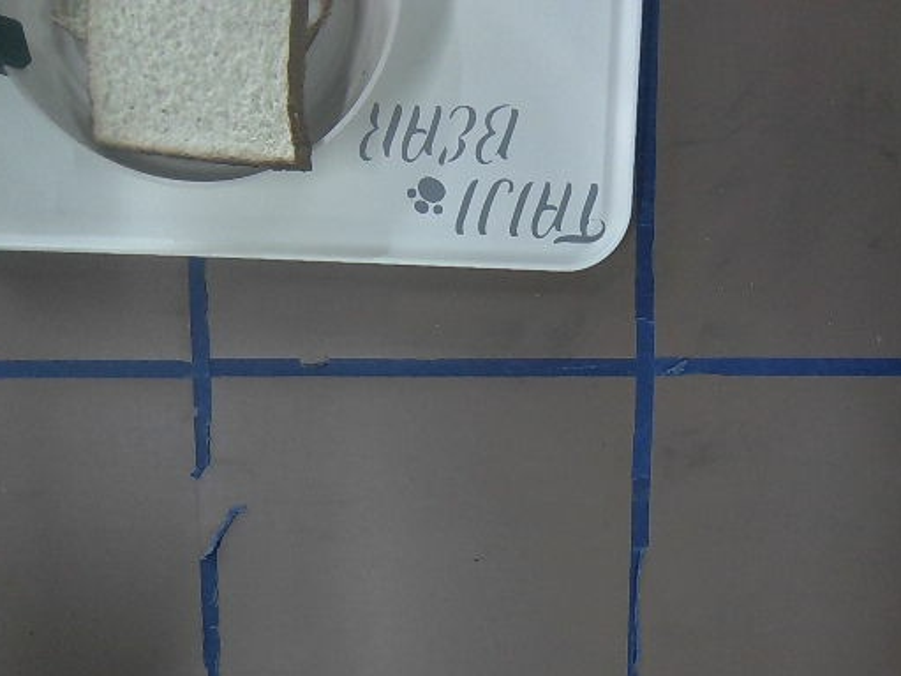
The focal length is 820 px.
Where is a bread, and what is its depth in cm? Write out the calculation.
Location: (200, 78)
Edge pixels: (90, 84), (302, 84)
Size in the image = 302 - 90 = 212 px
Real size ≈ 10.3 cm
Distance = focal length × real size / size in the image = 820 × 10.3 / 212 = 39.8 cm
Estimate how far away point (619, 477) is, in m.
0.458
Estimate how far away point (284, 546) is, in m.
0.459
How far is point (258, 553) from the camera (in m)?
0.459
